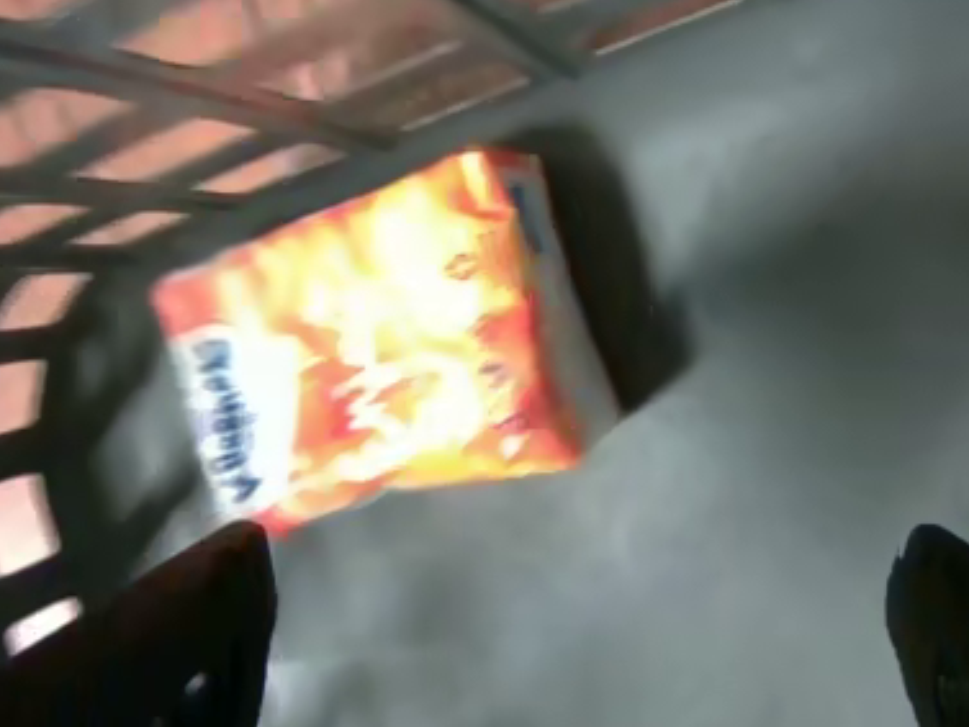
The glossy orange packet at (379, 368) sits 2 in from the gripper's fingertips.
